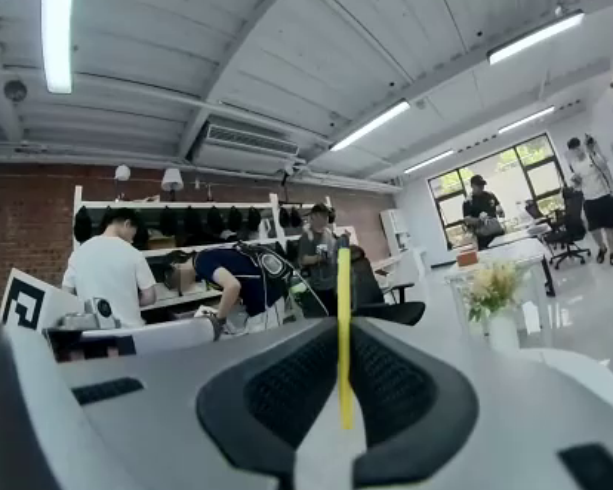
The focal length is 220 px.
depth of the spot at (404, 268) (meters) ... 5.14
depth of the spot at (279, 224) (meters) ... 2.76
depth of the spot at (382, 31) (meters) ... 1.39
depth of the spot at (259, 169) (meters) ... 3.30
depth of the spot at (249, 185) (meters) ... 3.32
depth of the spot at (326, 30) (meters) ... 1.39
